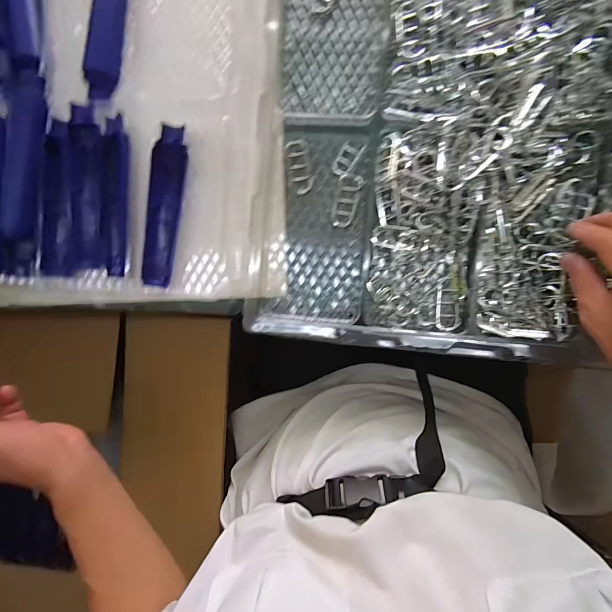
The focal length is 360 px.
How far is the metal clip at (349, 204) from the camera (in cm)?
35.7
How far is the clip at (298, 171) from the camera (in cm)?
36.3
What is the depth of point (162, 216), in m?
0.369
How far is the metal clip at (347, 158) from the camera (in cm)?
35.9
